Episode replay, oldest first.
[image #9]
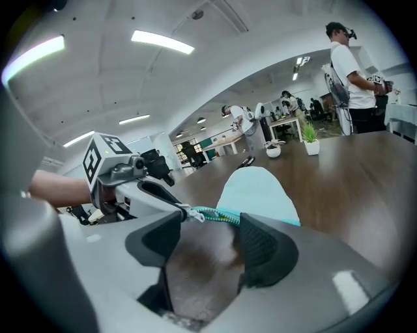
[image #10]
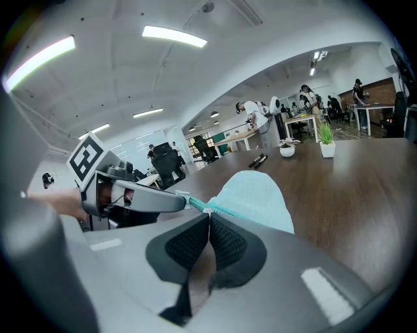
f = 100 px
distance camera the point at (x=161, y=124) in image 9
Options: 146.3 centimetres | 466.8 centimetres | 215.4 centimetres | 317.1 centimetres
466.8 centimetres
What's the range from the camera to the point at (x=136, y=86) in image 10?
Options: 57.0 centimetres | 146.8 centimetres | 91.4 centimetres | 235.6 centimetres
235.6 centimetres
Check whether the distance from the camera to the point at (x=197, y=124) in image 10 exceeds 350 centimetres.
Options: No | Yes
Yes
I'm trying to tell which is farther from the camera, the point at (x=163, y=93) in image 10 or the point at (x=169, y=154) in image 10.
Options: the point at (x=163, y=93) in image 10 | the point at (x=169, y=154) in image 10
the point at (x=163, y=93) in image 10
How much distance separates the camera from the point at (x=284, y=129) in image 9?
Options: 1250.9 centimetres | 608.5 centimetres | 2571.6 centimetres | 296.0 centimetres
296.0 centimetres
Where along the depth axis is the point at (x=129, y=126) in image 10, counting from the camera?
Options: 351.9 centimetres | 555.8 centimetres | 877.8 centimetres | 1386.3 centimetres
351.9 centimetres
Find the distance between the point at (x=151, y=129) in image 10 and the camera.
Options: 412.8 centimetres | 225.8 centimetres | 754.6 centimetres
412.8 centimetres
